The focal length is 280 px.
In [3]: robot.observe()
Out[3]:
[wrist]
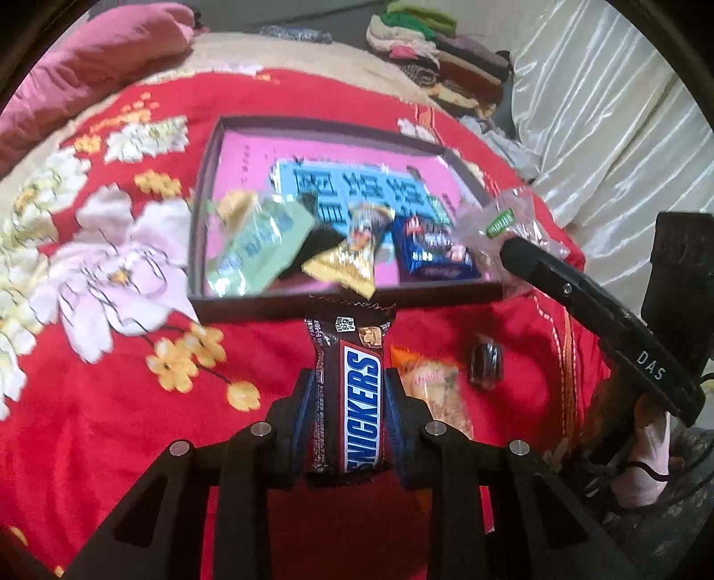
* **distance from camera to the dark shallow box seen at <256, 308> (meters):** 0.140
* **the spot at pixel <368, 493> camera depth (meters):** 0.128
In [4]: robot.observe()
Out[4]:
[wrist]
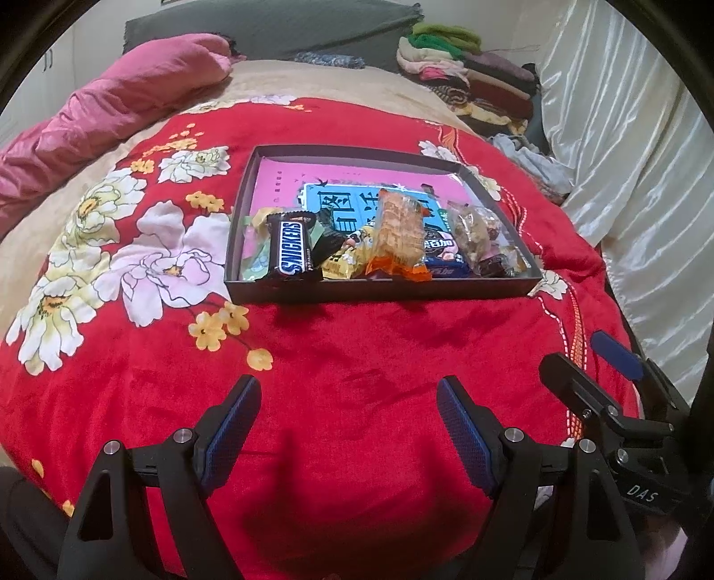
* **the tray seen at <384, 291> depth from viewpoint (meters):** 0.207
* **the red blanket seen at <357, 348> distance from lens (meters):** 0.196
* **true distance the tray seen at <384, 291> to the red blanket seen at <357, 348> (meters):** 0.047
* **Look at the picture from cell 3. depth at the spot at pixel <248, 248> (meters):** 0.164
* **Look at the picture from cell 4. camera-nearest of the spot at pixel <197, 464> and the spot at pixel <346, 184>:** spot at pixel <197, 464>
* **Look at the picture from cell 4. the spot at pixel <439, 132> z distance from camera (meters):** 0.536
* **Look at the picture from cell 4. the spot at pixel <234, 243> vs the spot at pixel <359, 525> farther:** spot at pixel <234, 243>
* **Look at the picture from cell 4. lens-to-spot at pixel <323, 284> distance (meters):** 0.190
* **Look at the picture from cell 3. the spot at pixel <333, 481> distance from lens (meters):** 0.092
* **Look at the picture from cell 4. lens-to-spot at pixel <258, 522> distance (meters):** 0.121
